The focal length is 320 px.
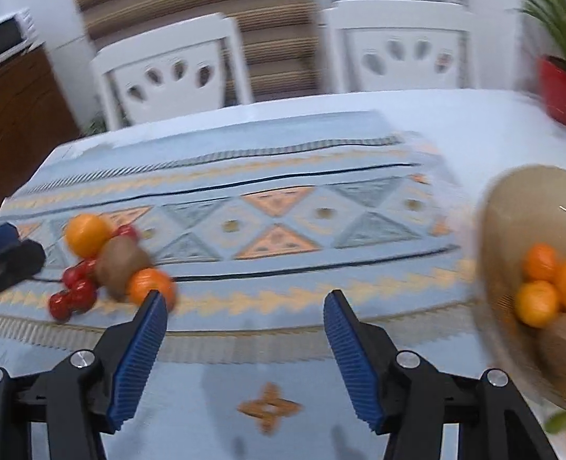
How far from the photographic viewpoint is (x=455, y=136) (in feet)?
1.45

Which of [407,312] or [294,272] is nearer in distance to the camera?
[407,312]

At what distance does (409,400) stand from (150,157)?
1.679 ft

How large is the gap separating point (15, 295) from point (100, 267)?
168 millimetres

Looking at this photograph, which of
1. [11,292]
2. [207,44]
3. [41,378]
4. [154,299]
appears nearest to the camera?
[41,378]

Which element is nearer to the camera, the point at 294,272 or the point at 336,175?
the point at 294,272

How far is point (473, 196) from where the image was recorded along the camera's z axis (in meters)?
0.34

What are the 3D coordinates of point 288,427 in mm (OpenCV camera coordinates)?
(8, 143, 206)

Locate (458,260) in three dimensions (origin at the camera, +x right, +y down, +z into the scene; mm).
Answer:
(170, 31, 281)

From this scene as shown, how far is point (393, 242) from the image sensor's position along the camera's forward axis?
12.12 inches

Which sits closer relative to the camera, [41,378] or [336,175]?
[41,378]

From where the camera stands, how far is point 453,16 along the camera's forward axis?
21.16 inches

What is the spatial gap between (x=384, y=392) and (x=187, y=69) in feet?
2.50

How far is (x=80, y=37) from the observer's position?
55.01 inches

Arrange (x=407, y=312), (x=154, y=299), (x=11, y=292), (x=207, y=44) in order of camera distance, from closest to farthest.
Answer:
(x=154, y=299)
(x=407, y=312)
(x=11, y=292)
(x=207, y=44)

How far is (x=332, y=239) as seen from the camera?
1.050 ft

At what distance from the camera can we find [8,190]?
1.10m

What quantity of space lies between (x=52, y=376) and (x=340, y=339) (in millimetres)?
85

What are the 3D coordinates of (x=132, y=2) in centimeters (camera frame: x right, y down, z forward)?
(-78.3, -125.0, 131.6)

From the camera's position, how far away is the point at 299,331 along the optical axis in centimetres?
26.0

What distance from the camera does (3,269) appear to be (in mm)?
101

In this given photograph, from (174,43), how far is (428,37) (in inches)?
22.73

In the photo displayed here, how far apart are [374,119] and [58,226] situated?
510 mm
